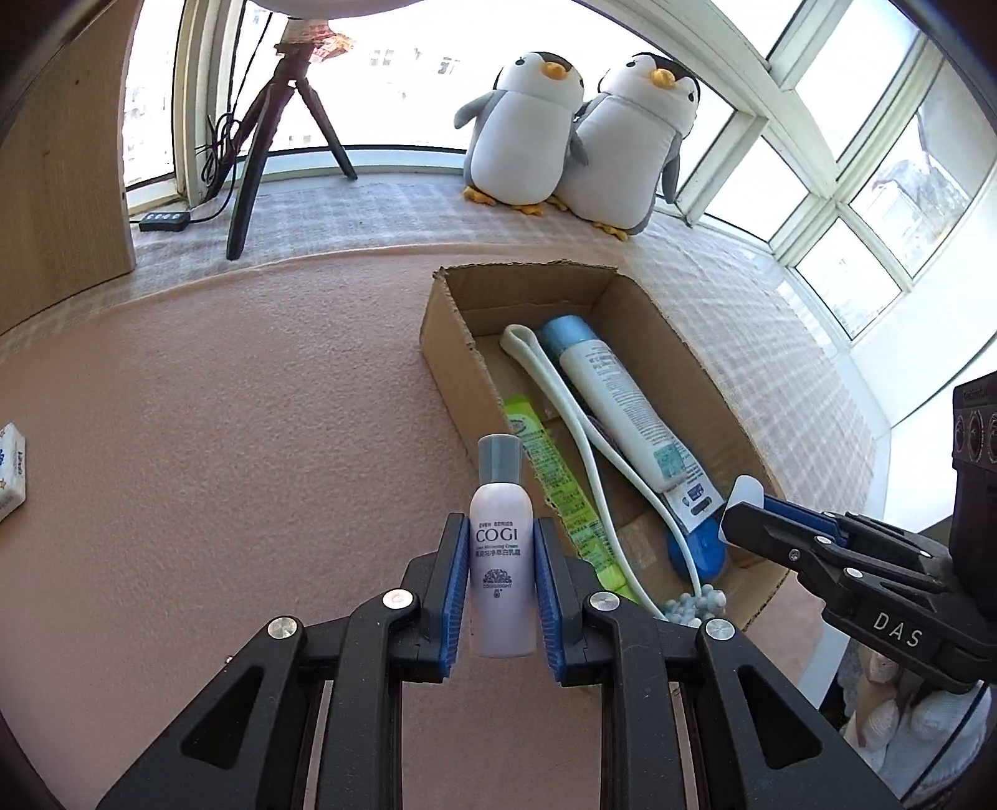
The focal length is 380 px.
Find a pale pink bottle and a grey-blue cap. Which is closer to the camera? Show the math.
Pale pink bottle: pixel (503, 589), depth ~ 10.6 cm
Grey-blue cap: pixel (500, 451), depth ~ 12.6 cm
Depths: 10.6 < 12.6
Answer: pale pink bottle
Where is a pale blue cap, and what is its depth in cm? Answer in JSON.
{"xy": [566, 330], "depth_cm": 26.9}
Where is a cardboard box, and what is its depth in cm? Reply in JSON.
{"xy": [475, 299], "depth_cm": 24.8}
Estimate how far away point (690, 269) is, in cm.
54.1
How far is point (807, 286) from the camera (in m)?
1.013
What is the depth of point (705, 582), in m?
0.220
